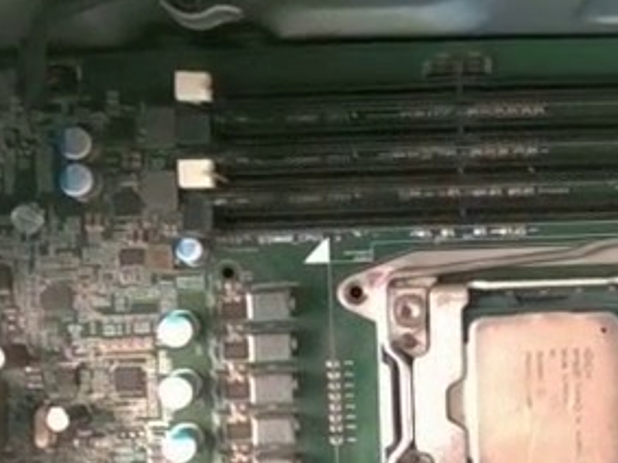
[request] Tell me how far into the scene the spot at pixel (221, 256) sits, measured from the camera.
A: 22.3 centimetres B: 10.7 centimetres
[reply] A
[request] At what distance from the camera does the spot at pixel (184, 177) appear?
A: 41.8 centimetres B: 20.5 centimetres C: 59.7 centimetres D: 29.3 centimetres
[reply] B
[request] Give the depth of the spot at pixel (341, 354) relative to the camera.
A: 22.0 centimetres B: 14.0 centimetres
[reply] A
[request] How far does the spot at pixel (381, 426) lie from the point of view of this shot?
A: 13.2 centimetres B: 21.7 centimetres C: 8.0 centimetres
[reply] B
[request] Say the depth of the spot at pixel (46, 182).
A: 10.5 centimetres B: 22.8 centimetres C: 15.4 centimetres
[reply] B
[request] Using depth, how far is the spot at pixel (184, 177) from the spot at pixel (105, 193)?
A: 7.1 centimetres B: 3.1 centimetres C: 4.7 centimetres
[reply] B
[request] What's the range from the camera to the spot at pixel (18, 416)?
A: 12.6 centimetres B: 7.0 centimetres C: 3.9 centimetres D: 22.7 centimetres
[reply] D
